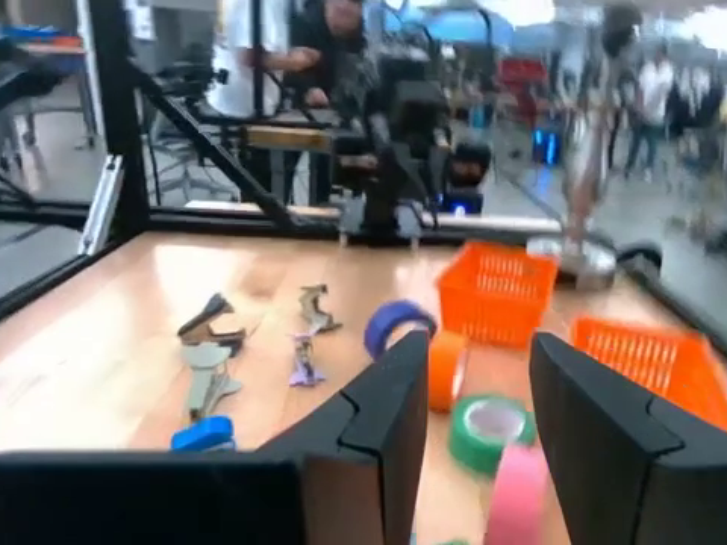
Relative to my fingers, the pink tape roll located at 517,507 is on my right.
Along the camera's viewing axis, the orange roll located at 449,345 is thirty-eight centimetres out.
In the left-right direction, the green roll located at 492,423 is displaced from the claw by three centimetres to the right.
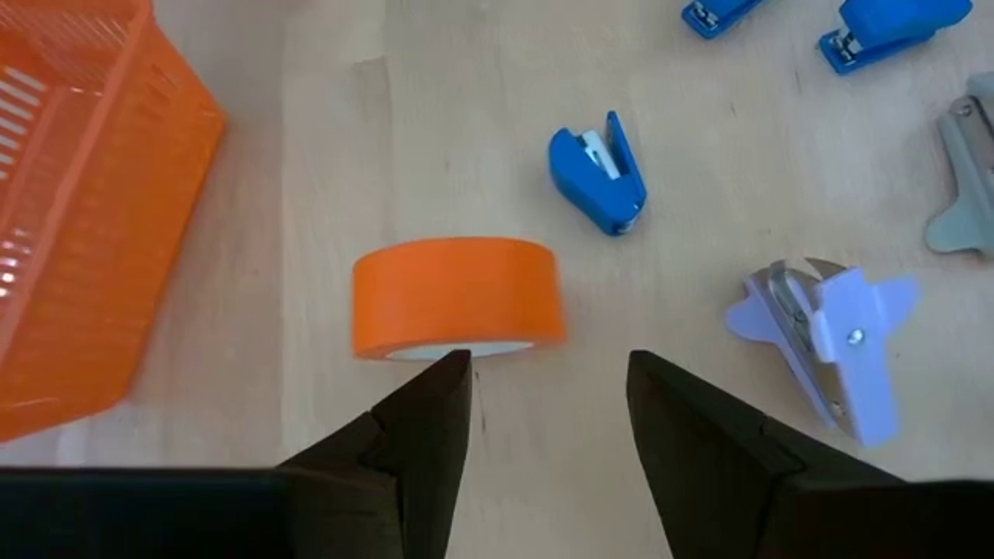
Relative to my fingers, the blue stapler located at 592,162 is on my right.
Along the camera's viewing axis, the blue stapler located at 592,162 is seventeen centimetres out.
In the left-right direction, the orange basket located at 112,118 is displaced from the claw by thirteen centimetres to the left.
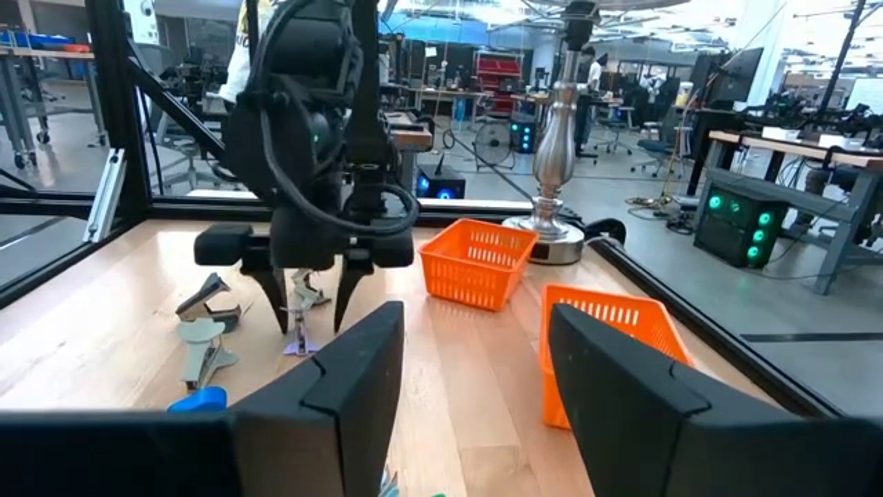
Along the camera's viewing axis, the orange basket located at 464,271 is forty-nine centimetres out.
